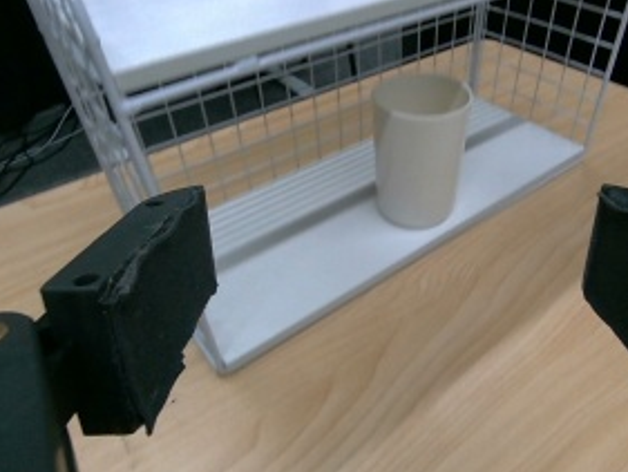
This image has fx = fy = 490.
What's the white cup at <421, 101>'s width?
6.3 cm

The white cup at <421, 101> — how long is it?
11.8 cm

